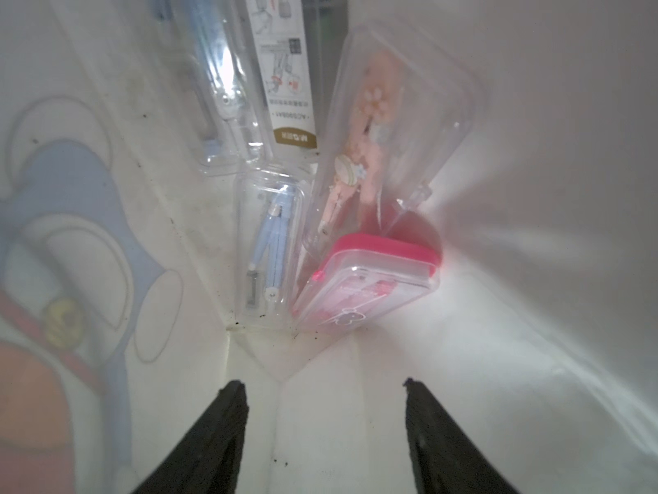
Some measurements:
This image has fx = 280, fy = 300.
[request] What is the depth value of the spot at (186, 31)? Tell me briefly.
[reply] Depth: 11.5 cm.
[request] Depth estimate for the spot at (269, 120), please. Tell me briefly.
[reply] 13.9 cm or so.
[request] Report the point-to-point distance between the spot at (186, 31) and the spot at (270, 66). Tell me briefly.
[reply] Around 3.7 cm, point to point.
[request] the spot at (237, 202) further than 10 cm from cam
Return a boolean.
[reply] true
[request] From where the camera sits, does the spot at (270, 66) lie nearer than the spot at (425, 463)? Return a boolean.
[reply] false
